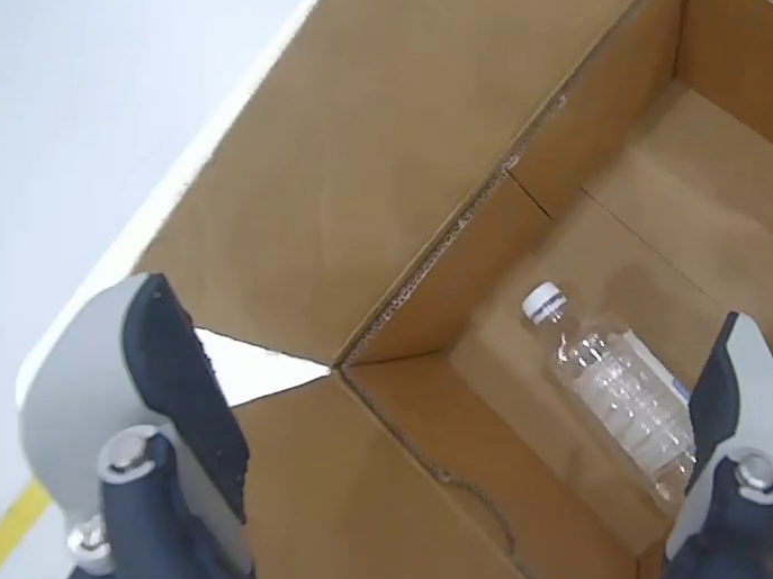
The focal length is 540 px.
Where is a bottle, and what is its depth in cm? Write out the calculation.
Pixel: (602, 362)
Edge pixels: (590, 413), (656, 359)
Apparent size = √((656 − 590)² + (413 − 359)²) = 85 px
Real size ≈ 6.2 cm
Depth = focal length × real size / apparent size = 540 × 6.2 / 85 = 39.4 cm
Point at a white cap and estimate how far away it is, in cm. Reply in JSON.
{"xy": [547, 297], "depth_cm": 38.6}
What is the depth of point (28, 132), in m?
1.529
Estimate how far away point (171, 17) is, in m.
1.387
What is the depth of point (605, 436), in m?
0.412
